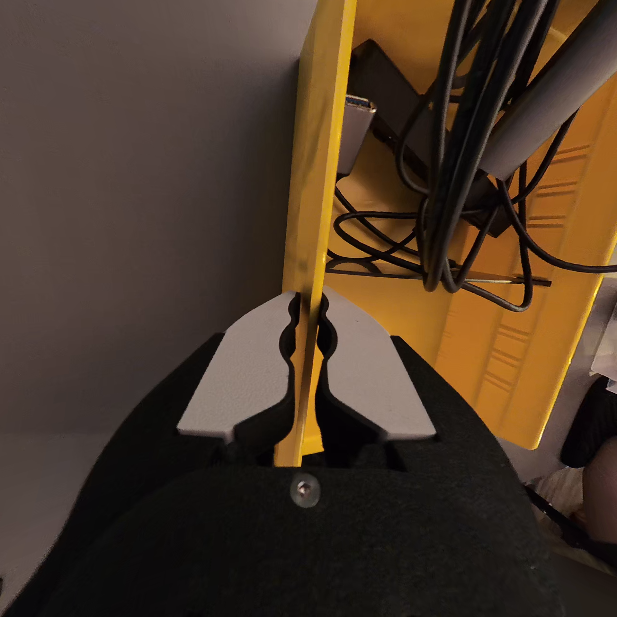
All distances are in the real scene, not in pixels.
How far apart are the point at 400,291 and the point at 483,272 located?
7.7 cm

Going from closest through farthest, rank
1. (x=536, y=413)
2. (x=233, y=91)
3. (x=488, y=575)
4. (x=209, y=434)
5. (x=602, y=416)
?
1. (x=488, y=575)
2. (x=209, y=434)
3. (x=233, y=91)
4. (x=536, y=413)
5. (x=602, y=416)

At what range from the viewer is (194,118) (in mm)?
163

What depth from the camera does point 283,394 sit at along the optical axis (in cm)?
7.2

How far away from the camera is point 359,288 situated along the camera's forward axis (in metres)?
0.228

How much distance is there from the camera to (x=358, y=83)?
0.494 feet

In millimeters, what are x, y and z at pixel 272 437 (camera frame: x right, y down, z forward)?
(-10, 36, 72)

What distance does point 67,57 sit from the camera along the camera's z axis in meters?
0.138

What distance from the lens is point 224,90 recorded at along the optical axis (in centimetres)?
16.5

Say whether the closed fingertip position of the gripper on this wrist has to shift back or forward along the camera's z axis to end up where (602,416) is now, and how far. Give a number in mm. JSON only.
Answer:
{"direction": "forward", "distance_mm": 292}

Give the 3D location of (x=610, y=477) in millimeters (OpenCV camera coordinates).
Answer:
(514, 287, 441)

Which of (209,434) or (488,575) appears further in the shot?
(209,434)

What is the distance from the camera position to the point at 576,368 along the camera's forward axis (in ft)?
1.326

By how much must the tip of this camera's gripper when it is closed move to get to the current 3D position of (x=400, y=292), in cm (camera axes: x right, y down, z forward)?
(8.8, -0.6, 10.0)

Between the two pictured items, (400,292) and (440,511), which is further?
(400,292)

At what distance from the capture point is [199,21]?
0.498 feet

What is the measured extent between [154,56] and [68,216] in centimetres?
10.6

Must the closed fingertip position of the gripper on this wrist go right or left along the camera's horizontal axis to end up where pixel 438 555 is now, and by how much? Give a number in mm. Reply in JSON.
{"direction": "right", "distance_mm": 22}

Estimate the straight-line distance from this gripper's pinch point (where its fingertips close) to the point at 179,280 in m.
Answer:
0.102

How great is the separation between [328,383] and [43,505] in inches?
10.64

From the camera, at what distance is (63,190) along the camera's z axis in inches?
5.98

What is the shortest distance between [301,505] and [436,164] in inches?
4.72

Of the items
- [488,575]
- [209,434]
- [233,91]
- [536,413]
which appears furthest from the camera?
[536,413]

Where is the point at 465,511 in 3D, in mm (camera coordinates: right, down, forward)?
(28, 37, 47)

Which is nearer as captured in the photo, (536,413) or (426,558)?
(426,558)

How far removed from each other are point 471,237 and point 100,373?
33.0 centimetres

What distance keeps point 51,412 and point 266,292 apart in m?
0.172
